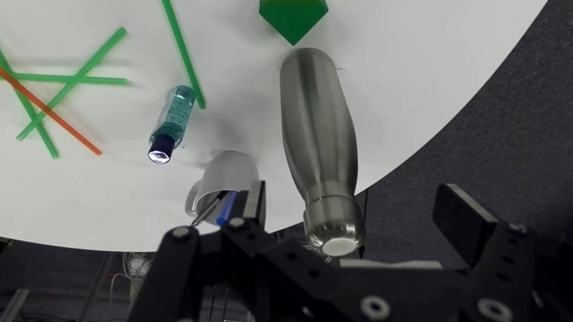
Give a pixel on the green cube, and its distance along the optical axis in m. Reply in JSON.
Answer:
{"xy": [294, 18], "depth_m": 0.348}

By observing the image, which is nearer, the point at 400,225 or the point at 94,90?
the point at 94,90

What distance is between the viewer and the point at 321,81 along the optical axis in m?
0.333

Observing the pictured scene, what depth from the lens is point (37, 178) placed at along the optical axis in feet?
1.862

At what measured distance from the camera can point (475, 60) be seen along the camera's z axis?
16.88 inches

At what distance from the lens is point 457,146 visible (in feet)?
5.147

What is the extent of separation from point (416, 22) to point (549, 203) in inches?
82.22

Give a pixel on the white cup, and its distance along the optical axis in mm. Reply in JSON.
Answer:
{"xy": [232, 172], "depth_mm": 491}

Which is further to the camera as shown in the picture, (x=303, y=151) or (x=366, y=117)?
(x=366, y=117)

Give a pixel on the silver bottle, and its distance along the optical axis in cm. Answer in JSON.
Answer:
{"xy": [318, 130], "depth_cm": 27.0}

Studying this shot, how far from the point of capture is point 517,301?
74 millimetres

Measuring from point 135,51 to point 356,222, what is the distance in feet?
1.181

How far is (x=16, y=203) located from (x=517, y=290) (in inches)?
30.21

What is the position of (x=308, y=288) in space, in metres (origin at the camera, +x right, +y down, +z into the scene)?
(0.006, 0.031, 0.080)

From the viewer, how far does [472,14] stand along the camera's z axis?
15.33 inches

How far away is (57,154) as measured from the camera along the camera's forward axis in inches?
20.78

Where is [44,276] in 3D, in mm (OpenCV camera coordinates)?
(-2024, 973, 2756)

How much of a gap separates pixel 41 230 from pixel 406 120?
0.731 m

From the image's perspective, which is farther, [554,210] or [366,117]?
[554,210]

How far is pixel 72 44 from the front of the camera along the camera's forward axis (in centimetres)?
40.7
